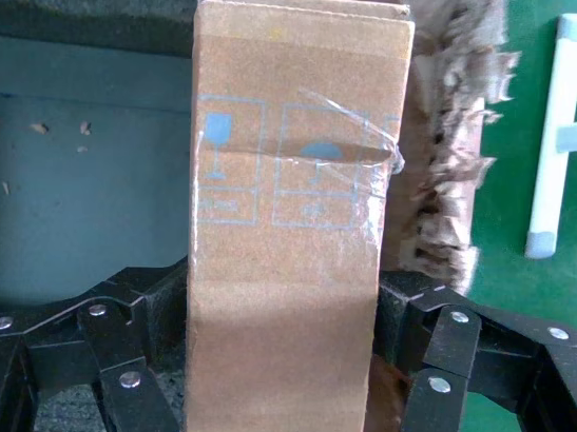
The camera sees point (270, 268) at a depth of 121 millimetres.
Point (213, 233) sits 118 millimetres from the camera.
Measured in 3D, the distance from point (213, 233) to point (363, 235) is 39 millimetres.
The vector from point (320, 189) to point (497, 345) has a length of 55 millimetres.
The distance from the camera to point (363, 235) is 123 millimetres.
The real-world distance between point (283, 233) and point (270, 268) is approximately 10 millimetres.
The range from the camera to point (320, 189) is 119 millimetres.
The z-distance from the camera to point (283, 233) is 120 millimetres.
